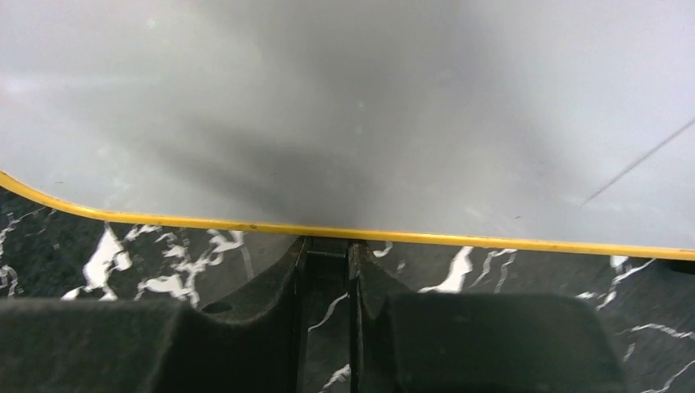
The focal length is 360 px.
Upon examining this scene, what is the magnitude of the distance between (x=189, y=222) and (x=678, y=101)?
21.5cm

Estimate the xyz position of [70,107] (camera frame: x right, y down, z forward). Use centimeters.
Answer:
(-12.0, -4.0, 15.2)

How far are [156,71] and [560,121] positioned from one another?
17.2 cm

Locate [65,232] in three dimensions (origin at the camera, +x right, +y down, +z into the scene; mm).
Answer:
(-129, 15, 160)

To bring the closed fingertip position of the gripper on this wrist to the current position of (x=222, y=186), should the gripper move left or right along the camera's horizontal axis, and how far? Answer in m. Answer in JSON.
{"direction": "left", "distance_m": 0.048}

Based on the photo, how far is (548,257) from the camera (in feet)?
0.521

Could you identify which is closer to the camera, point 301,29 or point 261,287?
point 261,287

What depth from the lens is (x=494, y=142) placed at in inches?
6.00

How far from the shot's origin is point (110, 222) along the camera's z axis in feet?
0.522

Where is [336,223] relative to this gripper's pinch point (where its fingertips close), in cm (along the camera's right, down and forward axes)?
(0.3, -0.7, 1.0)

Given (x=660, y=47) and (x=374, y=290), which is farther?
(x=660, y=47)

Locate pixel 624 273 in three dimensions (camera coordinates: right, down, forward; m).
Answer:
(0.126, 0.033, 0.160)

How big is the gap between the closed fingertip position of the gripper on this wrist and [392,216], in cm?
3.1

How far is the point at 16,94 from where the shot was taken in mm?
150

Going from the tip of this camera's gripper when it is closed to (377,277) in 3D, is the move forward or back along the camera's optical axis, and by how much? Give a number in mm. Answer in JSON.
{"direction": "back", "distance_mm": 55}

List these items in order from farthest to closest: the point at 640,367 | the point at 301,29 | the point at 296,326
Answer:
the point at 640,367
the point at 301,29
the point at 296,326

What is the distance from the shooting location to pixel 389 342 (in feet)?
0.111

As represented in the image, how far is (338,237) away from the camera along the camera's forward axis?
16.0cm

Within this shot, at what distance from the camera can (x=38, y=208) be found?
0.158m

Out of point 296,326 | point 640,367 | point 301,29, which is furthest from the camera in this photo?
point 640,367

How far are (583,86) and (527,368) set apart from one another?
0.157 metres

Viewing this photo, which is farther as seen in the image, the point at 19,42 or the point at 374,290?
the point at 19,42

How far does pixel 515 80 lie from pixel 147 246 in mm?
177

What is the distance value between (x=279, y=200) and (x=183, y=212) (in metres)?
0.044

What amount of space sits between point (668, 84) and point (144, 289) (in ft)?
0.804

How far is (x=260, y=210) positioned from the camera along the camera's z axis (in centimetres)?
15.9

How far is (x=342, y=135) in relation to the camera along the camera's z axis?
15.2cm
